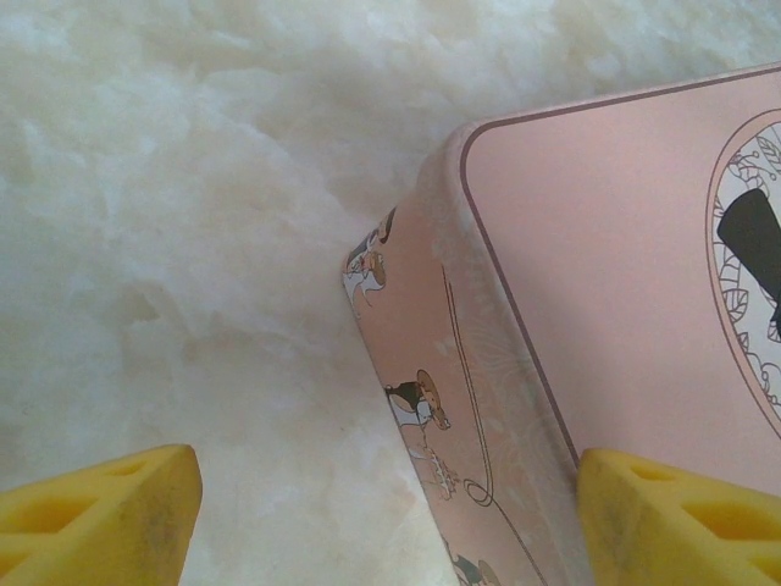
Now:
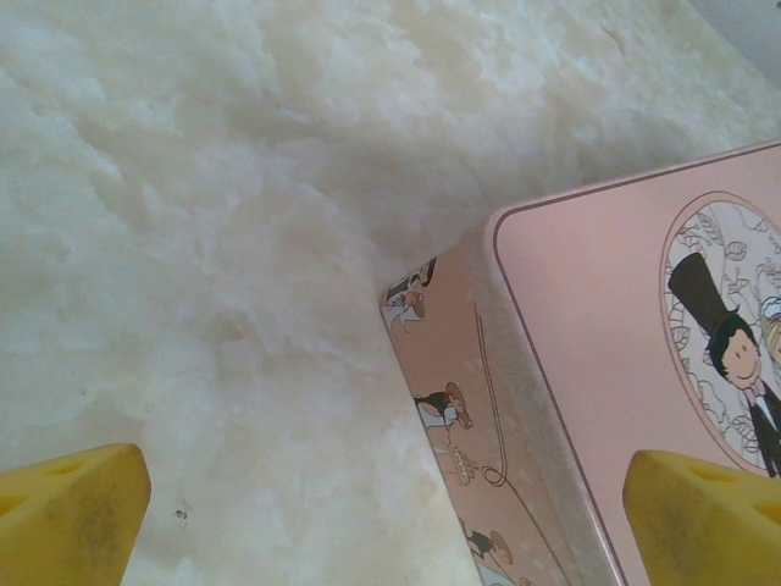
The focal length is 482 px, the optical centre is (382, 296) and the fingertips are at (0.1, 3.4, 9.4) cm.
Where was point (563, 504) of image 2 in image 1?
[565, 543]
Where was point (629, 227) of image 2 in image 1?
[662, 153]
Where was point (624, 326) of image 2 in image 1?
[656, 289]
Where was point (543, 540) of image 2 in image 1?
[542, 583]
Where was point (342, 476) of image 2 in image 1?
[289, 489]
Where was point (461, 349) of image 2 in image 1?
[430, 325]
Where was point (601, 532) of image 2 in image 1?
out of view
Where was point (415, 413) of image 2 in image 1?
[386, 407]
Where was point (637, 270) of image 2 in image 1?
[675, 212]
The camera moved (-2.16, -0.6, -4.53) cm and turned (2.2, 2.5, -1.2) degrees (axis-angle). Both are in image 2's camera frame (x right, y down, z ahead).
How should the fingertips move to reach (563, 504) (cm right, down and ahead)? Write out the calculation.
Match in image 1: (565, 543)
Lens distortion: small
Without the rotation = (565, 543) rotated by (-2.2, -2.5, 1.2) degrees = (539, 566)
Disparity in y = 566 - 504 = 62 px
Pixels from centre = 566 - 296 = 270 px
Depth = (focal length * move down - pixels from centre * move ahead) / disparity = (482 * (-0.6) - 270 * (-4.53)) / 62 = (-289.2 - (-1223.1)) / 62 = 933.9 / 62 = 15.1 cm
Right of the camera = (x - centre x) * depth / focal length = (563 - 382) * 15.1 / 482 = 5.7 cm
Down from the camera = (y - centre y) * depth / focal length = (504 - 296) * 15.1 / 482 = 6.5 cm
Offset = (right, down, depth) - fingertips = (5.7, 6.5, 15.1) - (0.1, 3.4, 9.4) = (5.6, 3.1, 5.7) cm
Between the fingers? no
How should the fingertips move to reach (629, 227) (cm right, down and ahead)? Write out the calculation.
Match in image 1: (662, 153)
Lens distortion: small
Without the rotation = (662, 153) rotated by (-2.2, -2.5, 1.2) degrees = (635, 182)
Disparity in y = 182 - 227 = -45 px
Pixels from centre = 182 - 296 = -114 px
Depth = (focal length * move down - pixels from centre * move ahead) / disparity = (482 * (-0.6) - (-114) * (-4.53)) / (-45) = (-289.2 - 516.42) / (-45) = -805.62 / (-45) = 17.9 cm
Right of the camera = (x - centre x) * depth / focal length = (629 - 382) * 17.9 / 482 = 9.2 cm
Down from the camera = (y - centre y) * depth / focal length = (227 - 296) * 17.9 / 482 = -2.6 cm
Offset = (right, down, depth) - fingertips = (9.2, -2.6, 17.9) - (0.1, 3.4, 9.4) = (9.1, -6.0, 8.5) cm
Between the fingers? no
